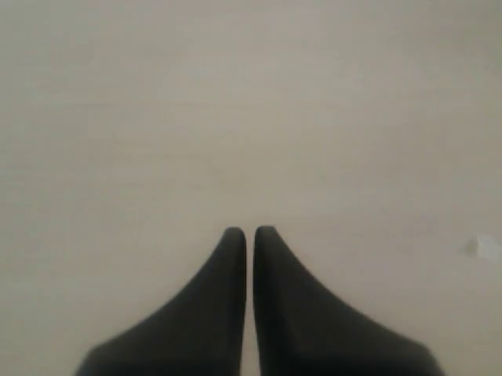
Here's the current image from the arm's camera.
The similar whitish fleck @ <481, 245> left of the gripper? No.
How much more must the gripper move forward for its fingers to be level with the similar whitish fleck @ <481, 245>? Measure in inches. 6.3 inches.
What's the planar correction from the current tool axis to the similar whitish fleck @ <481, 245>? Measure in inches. Right: 7.0 inches, then down: 3.5 inches.
